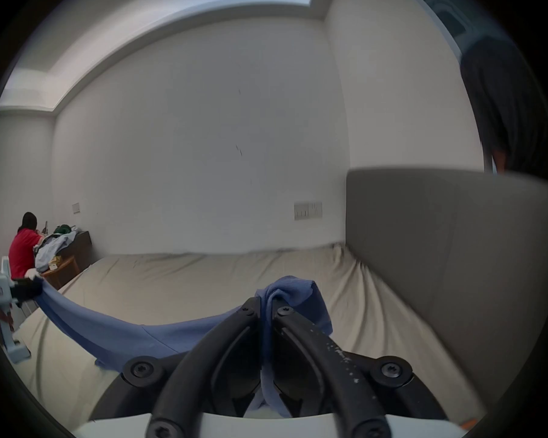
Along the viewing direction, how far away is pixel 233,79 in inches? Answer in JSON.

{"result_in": 33.4}

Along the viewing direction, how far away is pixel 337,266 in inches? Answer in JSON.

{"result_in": 33.2}

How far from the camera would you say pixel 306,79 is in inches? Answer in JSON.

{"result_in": 34.2}

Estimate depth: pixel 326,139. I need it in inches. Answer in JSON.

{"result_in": 38.1}

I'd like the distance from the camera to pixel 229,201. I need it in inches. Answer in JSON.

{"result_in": 40.5}

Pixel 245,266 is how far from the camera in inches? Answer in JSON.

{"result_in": 36.1}

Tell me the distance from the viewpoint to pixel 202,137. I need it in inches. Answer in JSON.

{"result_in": 36.6}

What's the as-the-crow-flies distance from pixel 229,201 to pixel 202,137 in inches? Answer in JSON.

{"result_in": 17.5}

